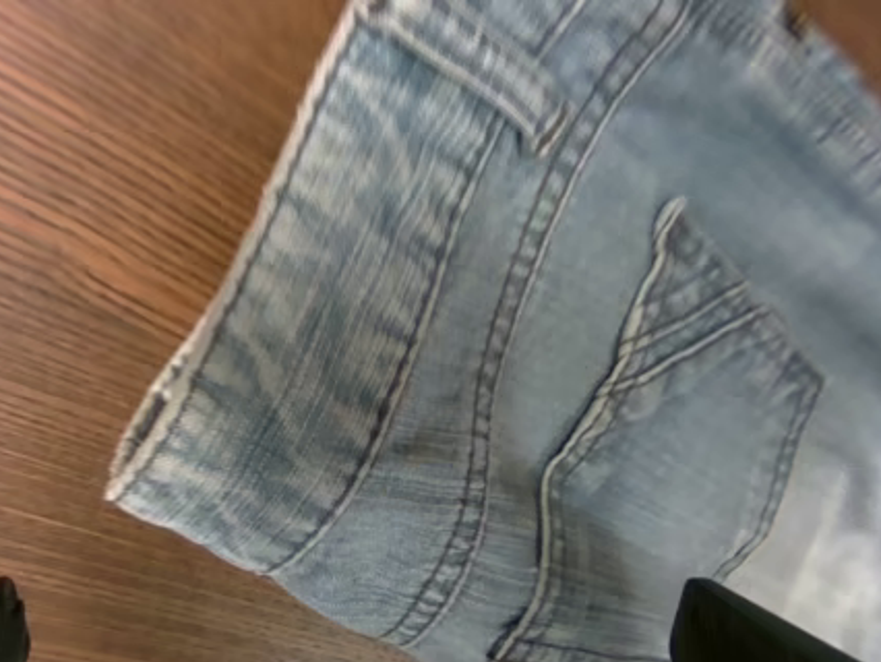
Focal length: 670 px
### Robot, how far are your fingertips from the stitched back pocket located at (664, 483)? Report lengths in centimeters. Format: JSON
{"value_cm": 14}

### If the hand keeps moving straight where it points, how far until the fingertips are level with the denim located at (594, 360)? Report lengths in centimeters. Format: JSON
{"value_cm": 9}

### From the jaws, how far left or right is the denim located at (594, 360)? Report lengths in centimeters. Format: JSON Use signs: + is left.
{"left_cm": -6}

